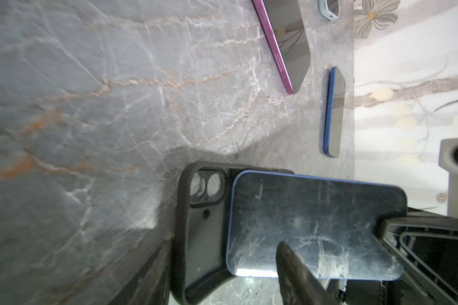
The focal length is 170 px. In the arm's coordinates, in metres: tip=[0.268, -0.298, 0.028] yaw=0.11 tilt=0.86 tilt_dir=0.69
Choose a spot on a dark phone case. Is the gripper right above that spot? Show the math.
Dark phone case: at (197, 250)
Where the gripper would land: (200, 235)
Error right in the picture ~ -0.002 m
Error up in the picture ~ -0.009 m
Picture right, in the arm's axes = (cos(yaw), sin(yaw)) = (cos(0.11), sin(0.11)) = (0.994, 0.110)
Picture up, in the arm's axes = (-sin(yaw), cos(yaw)) = (-0.110, 0.994)
Move = error right * picture right + error up * picture up = -0.002 * (0.994, 0.110) + (-0.009) * (-0.110, 0.994) = (-0.001, -0.009) m
Target = tip + move = (0.268, -0.298) + (-0.001, -0.009) = (0.267, -0.307) m
Distance to move = sqrt((-0.001)**2 + (-0.009)**2) = 0.009 m
Lined up (within 0.02 m)? 0.009 < 0.02, so yes
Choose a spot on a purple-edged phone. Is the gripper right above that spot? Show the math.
Purple-edged phone: at (278, 13)
Where the gripper would land: (200, 235)
Error right in the picture ~ 0.088 m
Error up in the picture ~ 0.167 m
Picture right, in the arm's axes = (cos(yaw), sin(yaw)) = (cos(0.11), sin(0.11)) = (0.994, 0.110)
Picture up, in the arm's axes = (-sin(yaw), cos(yaw)) = (-0.110, 0.994)
Move = error right * picture right + error up * picture up = 0.088 * (0.994, 0.110) + 0.167 * (-0.110, 0.994) = (0.069, 0.176) m
Target = tip + move = (0.268, -0.298) + (0.069, 0.176) = (0.337, -0.122) m
Distance to move = sqrt(0.069**2 + 0.176**2) = 0.189 m
Lined up (within 0.02 m)? 0.189 >= 0.02, so no
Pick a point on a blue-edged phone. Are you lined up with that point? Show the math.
Blue-edged phone: at (334, 115)
Where the gripper would land: (200, 235)
Error right in the picture ~ 0.290 m
Error up in the picture ~ 0.100 m
Picture right, in the arm's axes = (cos(yaw), sin(yaw)) = (cos(0.11), sin(0.11)) = (0.994, 0.110)
Picture up, in the arm's axes = (-sin(yaw), cos(yaw)) = (-0.110, 0.994)
Move = error right * picture right + error up * picture up = 0.290 * (0.994, 0.110) + 0.100 * (-0.110, 0.994) = (0.277, 0.131) m
Target = tip + move = (0.268, -0.298) + (0.277, 0.131) = (0.545, -0.167) m
Distance to move = sqrt(0.277**2 + 0.131**2) = 0.306 m
Lined up (within 0.02 m)? 0.306 >= 0.02, so no
